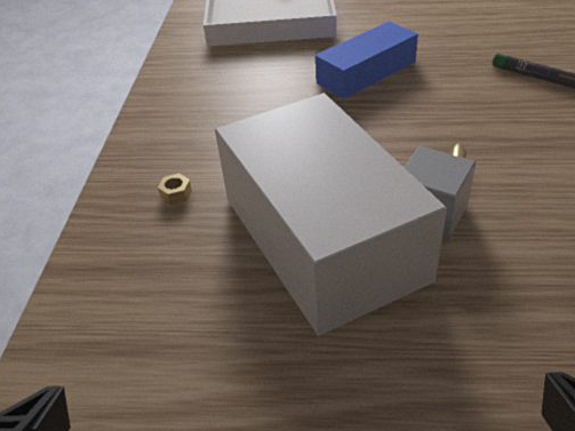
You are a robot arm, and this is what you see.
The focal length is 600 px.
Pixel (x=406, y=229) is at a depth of 303 mm.
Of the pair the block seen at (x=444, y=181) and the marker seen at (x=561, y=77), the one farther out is the marker.
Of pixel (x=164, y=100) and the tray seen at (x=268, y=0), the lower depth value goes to pixel (x=164, y=100).
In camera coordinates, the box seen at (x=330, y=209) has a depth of 312 mm.
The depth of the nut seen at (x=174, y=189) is 427 mm.
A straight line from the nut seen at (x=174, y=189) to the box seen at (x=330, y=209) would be 155 mm long.
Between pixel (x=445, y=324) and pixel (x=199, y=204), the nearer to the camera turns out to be pixel (x=445, y=324).
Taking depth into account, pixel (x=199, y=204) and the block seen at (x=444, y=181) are 165 mm apart.
